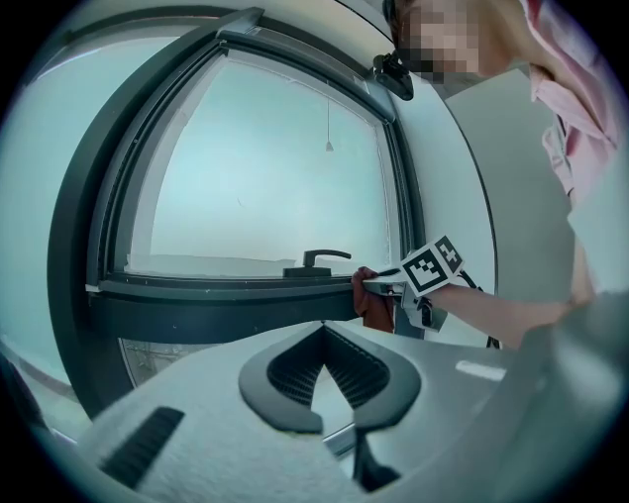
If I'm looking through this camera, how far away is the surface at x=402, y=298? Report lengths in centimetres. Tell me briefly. Its depth is about 22.4 cm.
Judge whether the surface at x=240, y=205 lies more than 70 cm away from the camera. nope
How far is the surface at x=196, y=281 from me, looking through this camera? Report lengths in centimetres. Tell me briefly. 20.3 cm, roughly.
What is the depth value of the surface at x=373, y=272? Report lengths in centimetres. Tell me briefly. 32.3 cm, roughly.
